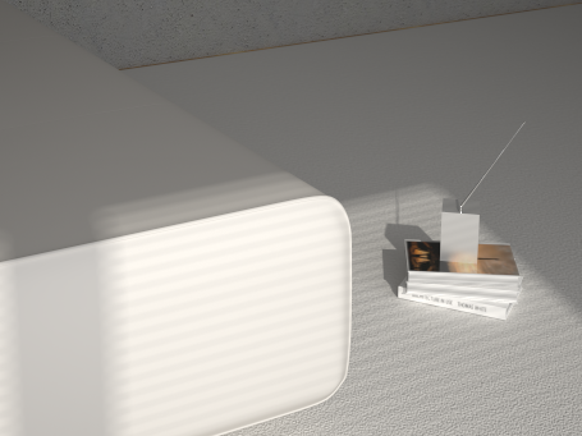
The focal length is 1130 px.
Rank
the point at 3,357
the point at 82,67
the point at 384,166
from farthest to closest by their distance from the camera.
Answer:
the point at 384,166 → the point at 82,67 → the point at 3,357

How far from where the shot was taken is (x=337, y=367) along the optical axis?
2262mm

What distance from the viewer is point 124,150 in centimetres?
235

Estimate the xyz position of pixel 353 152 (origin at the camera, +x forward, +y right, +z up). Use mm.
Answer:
(3884, 212, 223)

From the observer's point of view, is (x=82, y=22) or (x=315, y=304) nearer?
(x=315, y=304)

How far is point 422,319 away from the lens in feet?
9.22

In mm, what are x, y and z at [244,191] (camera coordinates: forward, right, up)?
(2146, -87, 51)

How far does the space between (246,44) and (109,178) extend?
3.02 metres

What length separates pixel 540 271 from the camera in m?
3.06

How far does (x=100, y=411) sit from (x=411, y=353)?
886 millimetres

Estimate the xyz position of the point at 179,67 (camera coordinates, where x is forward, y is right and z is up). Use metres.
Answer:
(4.87, -0.48, 0.65)

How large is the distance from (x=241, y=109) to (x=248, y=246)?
2.31 m

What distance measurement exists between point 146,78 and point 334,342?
269 cm

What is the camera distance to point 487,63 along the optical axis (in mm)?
4960

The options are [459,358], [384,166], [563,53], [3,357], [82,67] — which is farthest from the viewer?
[563,53]

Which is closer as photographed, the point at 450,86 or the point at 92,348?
the point at 92,348

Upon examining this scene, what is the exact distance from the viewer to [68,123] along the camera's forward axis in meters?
2.50

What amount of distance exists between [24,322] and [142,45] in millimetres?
3130

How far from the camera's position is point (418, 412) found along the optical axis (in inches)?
96.1

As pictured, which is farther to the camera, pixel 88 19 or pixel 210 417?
pixel 88 19

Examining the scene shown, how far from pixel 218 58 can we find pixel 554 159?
1740 mm

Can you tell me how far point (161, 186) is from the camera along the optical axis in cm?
217

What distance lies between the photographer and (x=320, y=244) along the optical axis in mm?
2138
